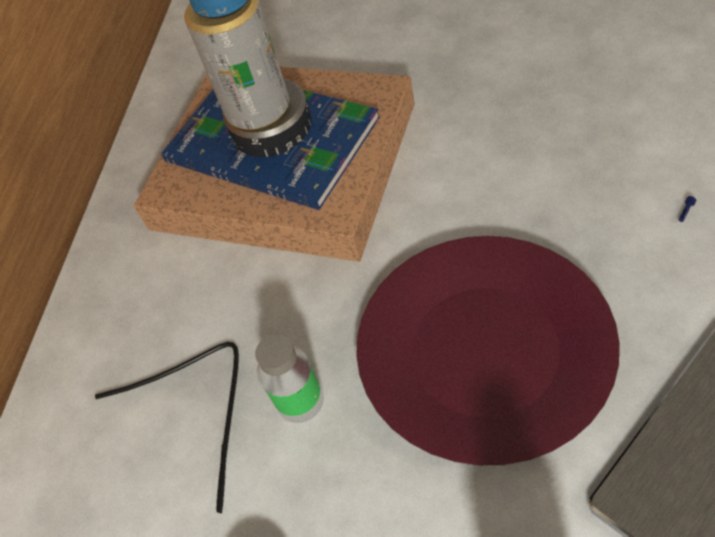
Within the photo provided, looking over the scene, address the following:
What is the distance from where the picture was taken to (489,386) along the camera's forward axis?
639mm

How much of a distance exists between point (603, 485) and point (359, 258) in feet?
0.983

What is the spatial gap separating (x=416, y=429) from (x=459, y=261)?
0.553ft

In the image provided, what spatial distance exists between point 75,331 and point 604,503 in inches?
20.01

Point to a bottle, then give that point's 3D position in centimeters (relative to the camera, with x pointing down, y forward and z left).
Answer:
[288,379], at (8.7, 59.8, 5.4)

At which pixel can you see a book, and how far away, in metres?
(287,170), 0.750 metres

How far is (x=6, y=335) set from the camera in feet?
3.316

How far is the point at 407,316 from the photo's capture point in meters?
0.686

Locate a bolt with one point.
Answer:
[688,205]

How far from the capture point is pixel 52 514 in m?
0.644

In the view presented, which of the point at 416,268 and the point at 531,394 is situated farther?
the point at 416,268

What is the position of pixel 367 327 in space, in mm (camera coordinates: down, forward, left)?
(52, 674, -9)

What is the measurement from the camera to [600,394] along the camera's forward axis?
60.3cm

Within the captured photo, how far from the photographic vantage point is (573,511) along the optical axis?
575 millimetres

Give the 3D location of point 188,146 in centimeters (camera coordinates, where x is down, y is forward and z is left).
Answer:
(-12.7, 79.3, 17.6)

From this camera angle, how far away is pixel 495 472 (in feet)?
1.974

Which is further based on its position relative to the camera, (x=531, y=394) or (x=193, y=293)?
(x=193, y=293)

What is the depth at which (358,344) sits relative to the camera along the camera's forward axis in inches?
26.13

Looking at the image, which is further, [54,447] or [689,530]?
[54,447]

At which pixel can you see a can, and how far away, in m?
(240, 65), 0.672 m

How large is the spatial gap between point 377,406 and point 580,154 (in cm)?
34.1
